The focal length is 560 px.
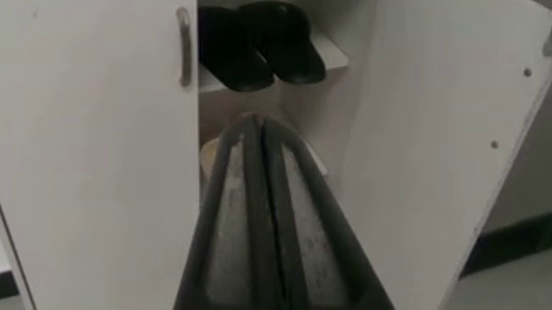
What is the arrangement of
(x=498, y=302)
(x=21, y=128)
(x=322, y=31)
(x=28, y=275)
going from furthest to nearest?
(x=498, y=302) → (x=322, y=31) → (x=28, y=275) → (x=21, y=128)

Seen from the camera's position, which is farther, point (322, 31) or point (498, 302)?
point (498, 302)

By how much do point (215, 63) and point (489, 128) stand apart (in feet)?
1.130

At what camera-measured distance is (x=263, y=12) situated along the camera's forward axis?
82.6cm

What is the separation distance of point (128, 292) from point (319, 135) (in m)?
0.387

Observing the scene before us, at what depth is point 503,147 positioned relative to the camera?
588 millimetres

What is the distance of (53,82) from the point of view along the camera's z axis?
1.739 ft

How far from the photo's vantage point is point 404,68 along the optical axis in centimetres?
68.9

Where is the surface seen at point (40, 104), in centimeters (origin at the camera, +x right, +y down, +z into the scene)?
(-23.7, -5.1, 53.9)

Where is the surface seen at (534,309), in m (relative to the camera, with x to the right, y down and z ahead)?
(0.528, 0.319, 1.212)

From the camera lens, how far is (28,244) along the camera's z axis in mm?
644

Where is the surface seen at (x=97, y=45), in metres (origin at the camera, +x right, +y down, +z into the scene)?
(-0.173, -0.107, 0.528)

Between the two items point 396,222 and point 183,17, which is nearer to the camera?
point 183,17

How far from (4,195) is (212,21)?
379mm

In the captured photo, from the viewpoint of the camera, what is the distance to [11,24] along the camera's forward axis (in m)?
0.476

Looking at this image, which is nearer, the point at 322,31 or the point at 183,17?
the point at 183,17

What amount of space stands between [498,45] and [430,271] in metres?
0.323

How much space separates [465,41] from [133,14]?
1.099ft

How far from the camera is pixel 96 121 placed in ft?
1.909

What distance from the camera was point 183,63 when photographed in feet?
1.909

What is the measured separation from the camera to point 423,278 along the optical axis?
769 mm

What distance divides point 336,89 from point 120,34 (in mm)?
391

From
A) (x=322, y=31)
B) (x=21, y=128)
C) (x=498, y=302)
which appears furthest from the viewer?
(x=498, y=302)
